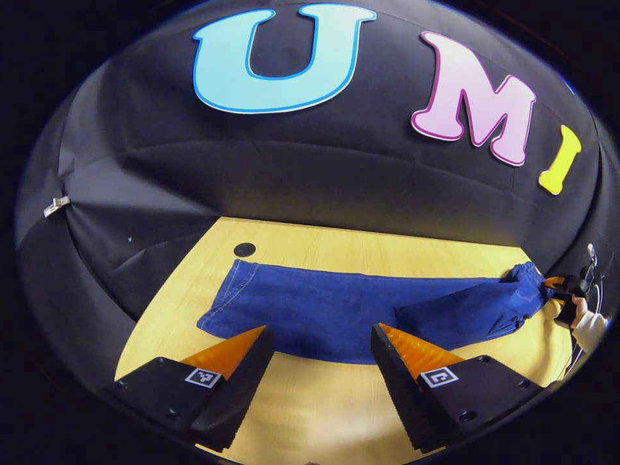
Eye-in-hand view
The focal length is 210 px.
true distance point (356, 94) to point (358, 174): 0.180 m.
distance from camera to point (393, 216): 0.461 m.
camera-to-point (448, 165) distance: 0.323 m.
point (356, 94) depth from viewpoint: 0.257 m.
point (393, 216) to point (369, 119) dist: 0.264 m.
